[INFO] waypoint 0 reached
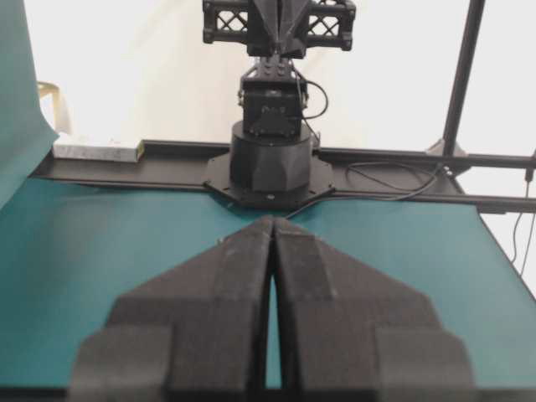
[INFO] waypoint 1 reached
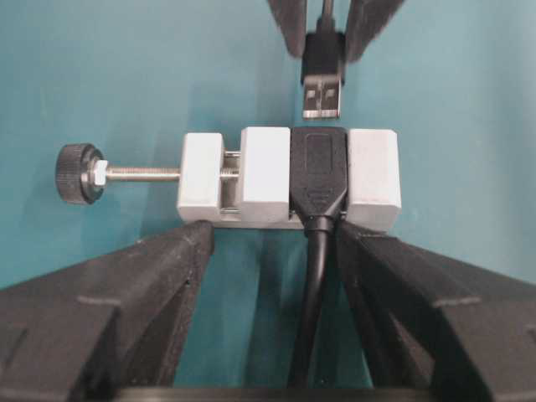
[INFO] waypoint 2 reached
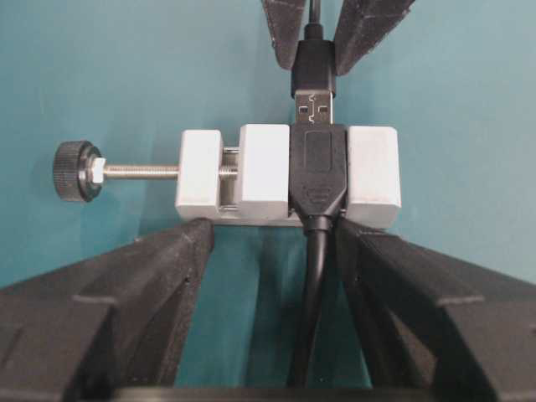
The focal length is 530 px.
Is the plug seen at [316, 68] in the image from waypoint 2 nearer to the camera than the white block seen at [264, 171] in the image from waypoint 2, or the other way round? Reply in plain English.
The closer one is the white block.

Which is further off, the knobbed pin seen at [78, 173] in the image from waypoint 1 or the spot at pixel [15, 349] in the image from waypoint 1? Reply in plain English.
The knobbed pin seen at [78, 173] in the image from waypoint 1 is the farther one.

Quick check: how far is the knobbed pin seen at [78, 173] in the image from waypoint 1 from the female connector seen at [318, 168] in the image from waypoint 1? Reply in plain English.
I'd say 6.7cm.

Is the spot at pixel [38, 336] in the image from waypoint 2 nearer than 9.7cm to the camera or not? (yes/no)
yes

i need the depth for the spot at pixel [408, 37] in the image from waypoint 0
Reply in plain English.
It's roughly 110.0cm from the lens.

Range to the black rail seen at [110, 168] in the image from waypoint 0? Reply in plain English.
Its depth is about 91.2cm.

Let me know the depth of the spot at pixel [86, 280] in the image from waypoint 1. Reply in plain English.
Close to 9.0cm.

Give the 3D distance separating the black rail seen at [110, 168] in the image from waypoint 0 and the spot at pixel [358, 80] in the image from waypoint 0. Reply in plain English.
56.5cm or so.

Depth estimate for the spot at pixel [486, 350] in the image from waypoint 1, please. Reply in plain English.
Roughly 7.1cm from the viewpoint.

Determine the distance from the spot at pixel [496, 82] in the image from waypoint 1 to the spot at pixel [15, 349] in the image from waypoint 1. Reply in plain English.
roughly 17.1cm

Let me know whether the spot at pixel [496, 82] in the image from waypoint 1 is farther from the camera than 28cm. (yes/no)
no

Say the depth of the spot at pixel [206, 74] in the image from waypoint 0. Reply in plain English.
I'd say 118.2cm.

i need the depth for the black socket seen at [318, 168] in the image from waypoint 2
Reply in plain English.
Estimated at 14.6cm.

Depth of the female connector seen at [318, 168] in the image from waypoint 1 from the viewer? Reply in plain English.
I'd estimate 14.7cm.

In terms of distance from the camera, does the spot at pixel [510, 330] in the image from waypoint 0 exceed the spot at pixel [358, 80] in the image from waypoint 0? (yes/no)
no

